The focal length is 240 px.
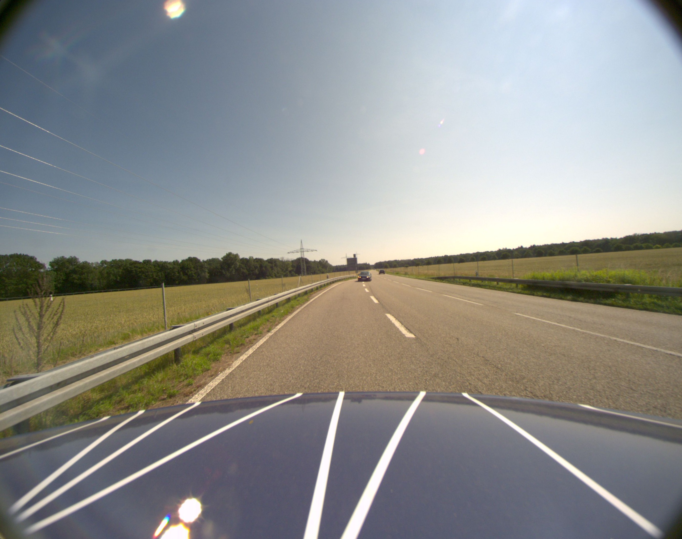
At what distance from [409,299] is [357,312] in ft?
15.2

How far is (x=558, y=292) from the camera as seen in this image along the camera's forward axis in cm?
1205

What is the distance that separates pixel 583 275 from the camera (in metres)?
11.3

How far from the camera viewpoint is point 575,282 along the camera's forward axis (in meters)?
11.5

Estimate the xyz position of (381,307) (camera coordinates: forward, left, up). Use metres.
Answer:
(10.60, -1.73, -1.57)

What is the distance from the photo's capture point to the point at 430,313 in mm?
8986

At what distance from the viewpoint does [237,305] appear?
2144 centimetres

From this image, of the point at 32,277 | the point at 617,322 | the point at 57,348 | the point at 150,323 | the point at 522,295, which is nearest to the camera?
the point at 32,277

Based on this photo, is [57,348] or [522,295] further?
[522,295]

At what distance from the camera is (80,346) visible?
9.78m

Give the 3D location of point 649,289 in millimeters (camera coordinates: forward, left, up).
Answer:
(8344, -10694, -593)

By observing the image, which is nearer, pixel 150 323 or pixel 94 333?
pixel 94 333

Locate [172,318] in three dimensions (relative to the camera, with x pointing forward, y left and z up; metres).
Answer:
(14.46, 10.24, -2.82)

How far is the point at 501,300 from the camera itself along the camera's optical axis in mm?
11874

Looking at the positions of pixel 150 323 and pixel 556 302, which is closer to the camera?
pixel 556 302

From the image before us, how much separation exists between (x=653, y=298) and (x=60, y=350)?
22.3 metres

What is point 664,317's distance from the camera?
7.44 metres

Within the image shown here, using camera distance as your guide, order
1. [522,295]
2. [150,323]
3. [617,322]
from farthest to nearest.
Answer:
[522,295] > [150,323] > [617,322]

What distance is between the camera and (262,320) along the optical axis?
8.18 m

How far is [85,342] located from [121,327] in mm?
1768

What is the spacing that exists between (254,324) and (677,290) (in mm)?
14368

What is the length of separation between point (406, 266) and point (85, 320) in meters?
52.1

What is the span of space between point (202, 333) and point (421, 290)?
15566 millimetres
